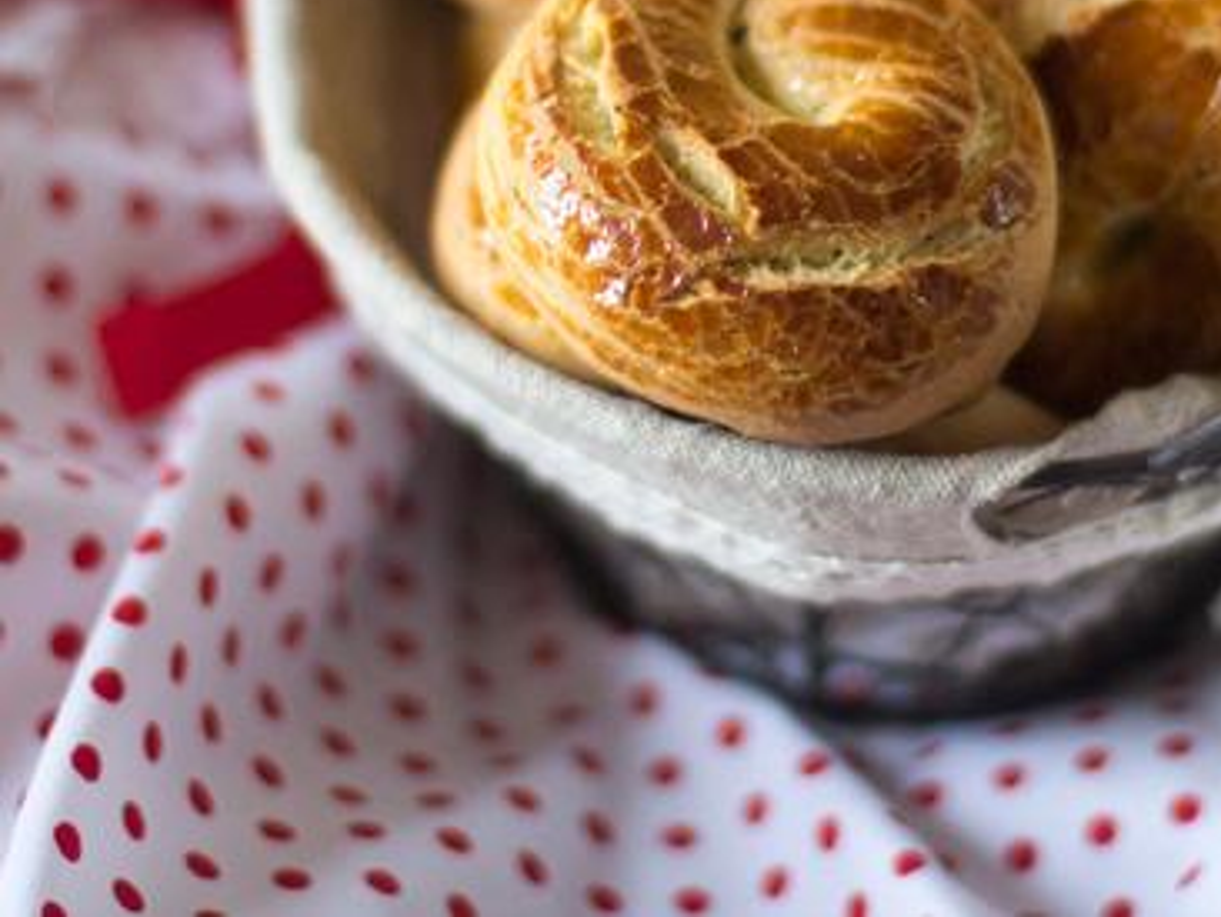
Query: Does the glazed bread roll at pixel x=755, y=178 or pixel x=405, y=8 sit farther from the camera?
Result: Pixel x=405, y=8.
Query: Has pixel x=1125, y=468 got more than 20 cm of space between it and the camera? True or false?
Result: True.
Query: How far is pixel x=405, y=8 located from the glazed bread roll at pixel x=755, y=178 in cm?
Result: 13.9 cm.
Query: Give an estimate of the distance between pixel x=495, y=545 and pixel x=1125, y=468. Give it in cm.
Result: 13.9 cm.
Query: Checking: how far is pixel x=495, y=545 from my camera right now in cm?
Result: 52.4 cm.
Query: How far back from the lens is pixel x=462, y=578 in cm?
Result: 51.8 cm.
